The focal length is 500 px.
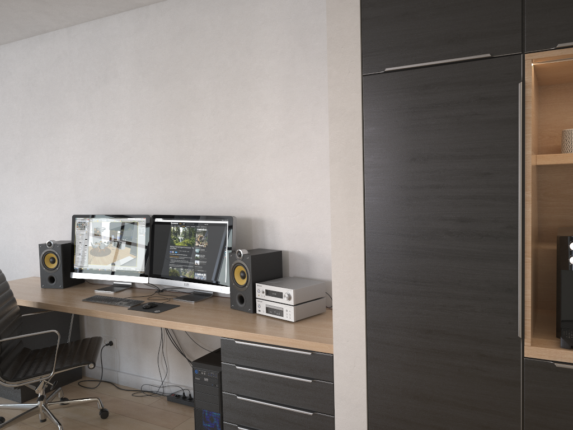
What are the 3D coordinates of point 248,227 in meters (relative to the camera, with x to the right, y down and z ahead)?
(-0.23, 0.08, 3.08)

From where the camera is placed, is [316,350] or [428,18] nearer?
[428,18]

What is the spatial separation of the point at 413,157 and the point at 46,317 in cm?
294

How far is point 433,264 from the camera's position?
6.40 feet

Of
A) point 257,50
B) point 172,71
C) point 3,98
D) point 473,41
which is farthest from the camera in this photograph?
point 3,98

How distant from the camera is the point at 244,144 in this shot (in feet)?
10.0

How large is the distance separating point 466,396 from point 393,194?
2.75 feet

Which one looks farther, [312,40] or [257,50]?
[257,50]

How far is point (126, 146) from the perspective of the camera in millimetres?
3551

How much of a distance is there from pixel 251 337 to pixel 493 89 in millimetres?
1518

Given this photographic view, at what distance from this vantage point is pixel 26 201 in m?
4.15

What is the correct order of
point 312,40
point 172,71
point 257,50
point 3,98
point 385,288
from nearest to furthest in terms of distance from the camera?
point 385,288 → point 312,40 → point 257,50 → point 172,71 → point 3,98

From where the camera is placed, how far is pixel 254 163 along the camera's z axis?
9.95ft

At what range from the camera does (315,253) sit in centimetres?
287

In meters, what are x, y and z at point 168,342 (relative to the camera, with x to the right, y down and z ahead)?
(-0.83, 0.90, 3.47)

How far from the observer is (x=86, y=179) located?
3.78 m

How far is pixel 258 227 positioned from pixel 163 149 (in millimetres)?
906

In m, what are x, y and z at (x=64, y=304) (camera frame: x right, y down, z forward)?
(-1.39, 0.56, 3.11)

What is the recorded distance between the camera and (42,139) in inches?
157

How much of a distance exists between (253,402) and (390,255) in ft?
3.36

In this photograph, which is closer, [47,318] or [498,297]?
[498,297]

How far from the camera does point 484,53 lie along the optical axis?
181 centimetres

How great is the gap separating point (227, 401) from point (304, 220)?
1062mm
